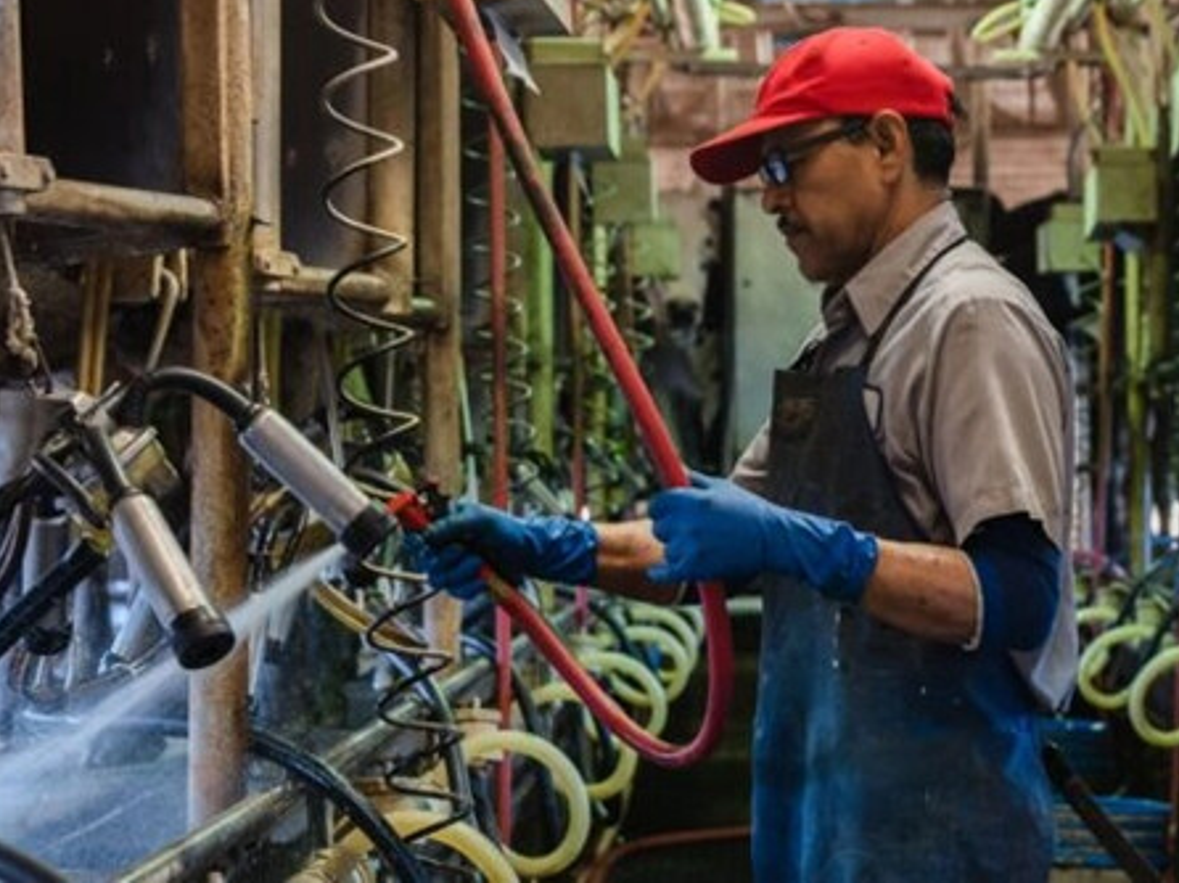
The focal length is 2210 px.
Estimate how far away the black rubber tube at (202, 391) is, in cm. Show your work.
Edge pixels: (128, 385), (261, 407)
Actual size ≈ 14.9 cm
Apparent size = sqrt((261 - 128)^2 + (407 - 385)^2) = 135 px
Distance from the camera = focal length * actual size / apparent size = 2210 * 14.9 / 135 = 243.9 cm
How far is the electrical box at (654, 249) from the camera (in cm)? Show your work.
Edge pixels: (660, 217), (660, 280)
Actual size ≈ 31.3 cm
Apparent size = 280 - 217 = 63 px
Distance from the camera = focal length * actual size / apparent size = 2210 * 31.3 / 63 = 1098.0 cm
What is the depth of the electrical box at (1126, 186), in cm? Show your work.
Edge pixels: (1105, 145), (1105, 236)
Actual size ≈ 34.0 cm
Apparent size = 236 - 145 = 91 px
Distance from the camera = focal length * actual size / apparent size = 2210 * 34.0 / 91 = 825.7 cm
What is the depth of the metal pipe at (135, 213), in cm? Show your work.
Edge pixels: (27, 196), (224, 222)
Actual size ≈ 24.7 cm
Apparent size = sqrt((224 - 27)^2 + (222 - 196)^2) = 199 px
Distance from the camera = focal length * actual size / apparent size = 2210 * 24.7 / 199 = 274.3 cm
